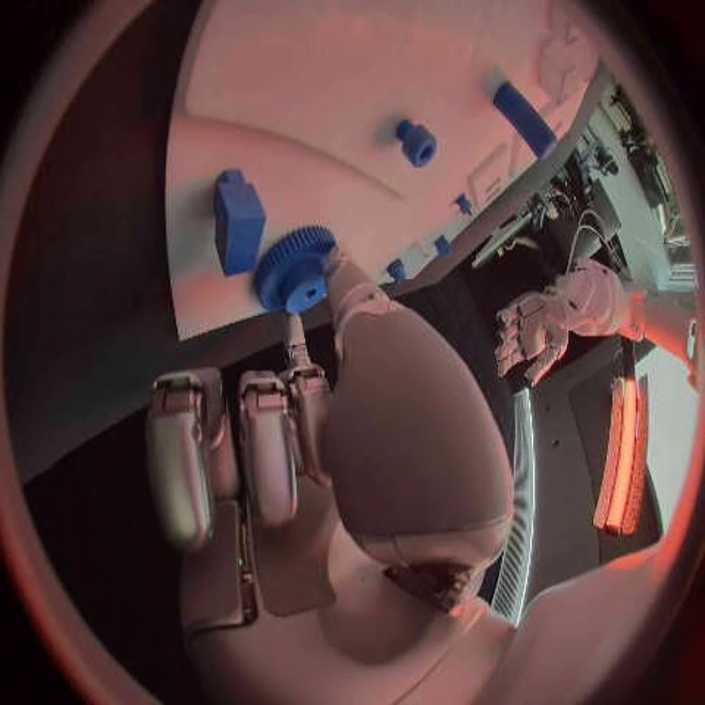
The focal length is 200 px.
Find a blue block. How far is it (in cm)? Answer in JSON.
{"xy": [241, 216], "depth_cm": 5.0}
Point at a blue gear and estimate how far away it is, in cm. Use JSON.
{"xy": [290, 278], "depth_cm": 11.4}
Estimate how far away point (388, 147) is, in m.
0.080
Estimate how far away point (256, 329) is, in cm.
19.9
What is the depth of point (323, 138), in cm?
6.2
